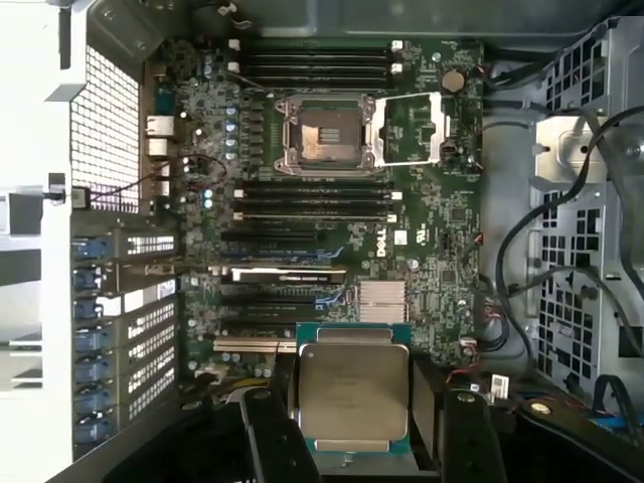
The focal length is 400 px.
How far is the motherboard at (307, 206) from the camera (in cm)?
37.8
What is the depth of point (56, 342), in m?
0.23
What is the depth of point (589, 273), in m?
0.30
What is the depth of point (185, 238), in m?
0.38
